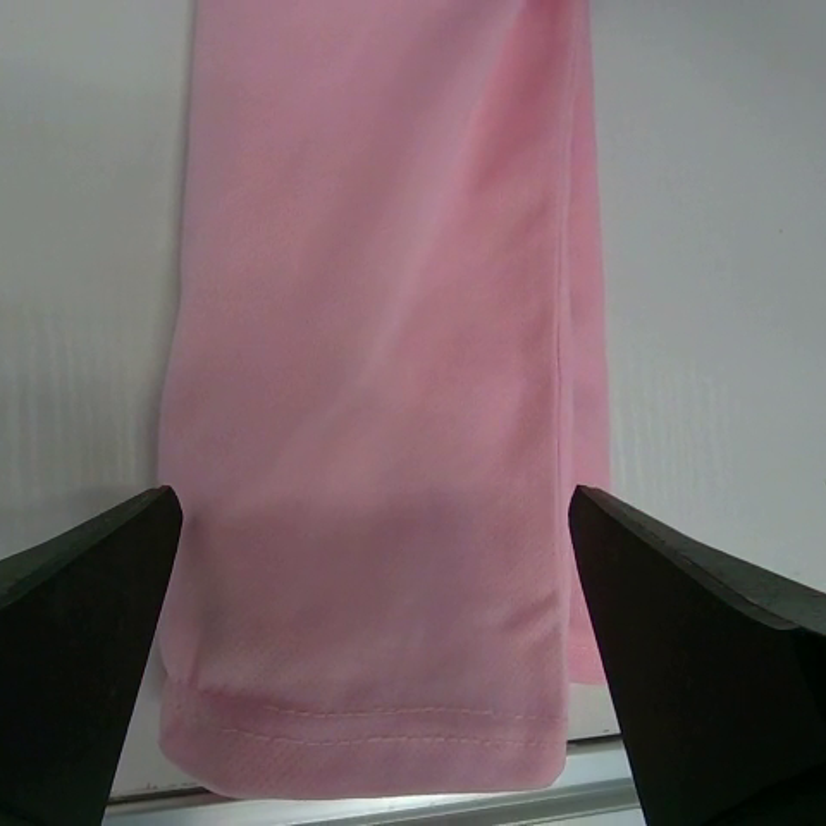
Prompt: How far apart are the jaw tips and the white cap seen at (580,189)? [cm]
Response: There isn't a white cap in this view.

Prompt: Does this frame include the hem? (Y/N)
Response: Y

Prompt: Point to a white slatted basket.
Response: I can't see the white slatted basket here.

